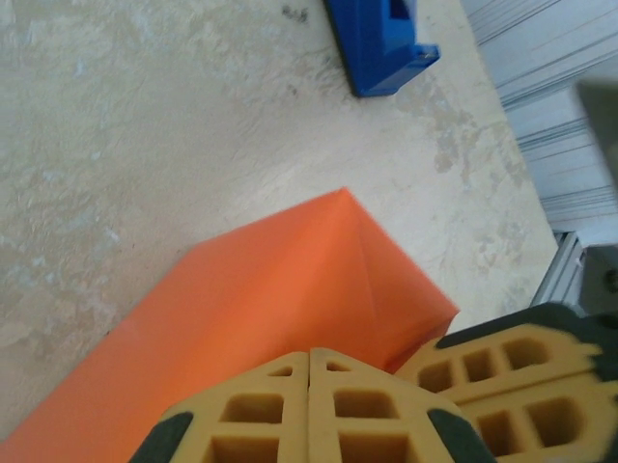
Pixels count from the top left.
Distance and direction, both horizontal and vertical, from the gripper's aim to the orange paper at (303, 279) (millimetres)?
1 millimetre left, 15 millimetres up

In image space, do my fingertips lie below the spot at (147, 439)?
no

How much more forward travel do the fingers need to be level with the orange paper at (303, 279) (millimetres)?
16 millimetres

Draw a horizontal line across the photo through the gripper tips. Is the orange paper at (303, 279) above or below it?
above

